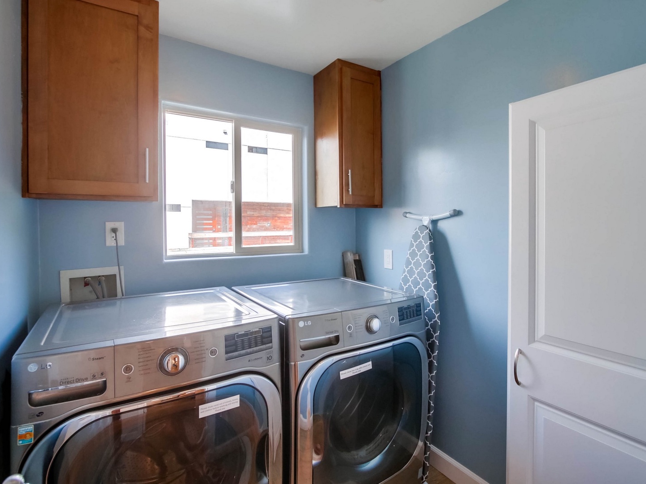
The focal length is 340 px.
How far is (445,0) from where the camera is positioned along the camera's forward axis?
158 cm

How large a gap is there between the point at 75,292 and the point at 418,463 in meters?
1.94

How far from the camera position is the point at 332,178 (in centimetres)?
224

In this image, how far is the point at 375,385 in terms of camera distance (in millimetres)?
1548

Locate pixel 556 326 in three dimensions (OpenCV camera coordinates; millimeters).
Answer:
(812, 296, 1147)

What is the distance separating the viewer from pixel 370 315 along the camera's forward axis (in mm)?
1542

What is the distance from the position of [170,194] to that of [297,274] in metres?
0.95

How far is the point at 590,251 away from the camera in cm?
105

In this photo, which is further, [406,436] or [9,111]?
[406,436]

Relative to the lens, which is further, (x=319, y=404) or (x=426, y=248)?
(x=426, y=248)

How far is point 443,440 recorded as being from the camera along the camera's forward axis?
1.95m

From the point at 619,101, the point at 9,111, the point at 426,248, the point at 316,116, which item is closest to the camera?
the point at 619,101

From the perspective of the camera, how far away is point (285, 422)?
55.0 inches

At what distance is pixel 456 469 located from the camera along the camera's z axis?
72.6 inches

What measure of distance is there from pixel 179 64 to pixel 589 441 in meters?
2.52

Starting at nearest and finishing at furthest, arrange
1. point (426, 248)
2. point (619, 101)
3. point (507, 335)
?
1. point (619, 101)
2. point (507, 335)
3. point (426, 248)

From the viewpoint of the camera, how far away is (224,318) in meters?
1.36

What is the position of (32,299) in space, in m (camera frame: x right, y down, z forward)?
(-1.29, 0.26, 1.57)

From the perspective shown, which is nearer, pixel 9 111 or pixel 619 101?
pixel 619 101

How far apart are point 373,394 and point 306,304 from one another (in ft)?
1.67

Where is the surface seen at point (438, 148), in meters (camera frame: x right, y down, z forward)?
(0.68, -0.54, 1.95)

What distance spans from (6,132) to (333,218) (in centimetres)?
178

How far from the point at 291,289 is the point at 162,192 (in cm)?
92
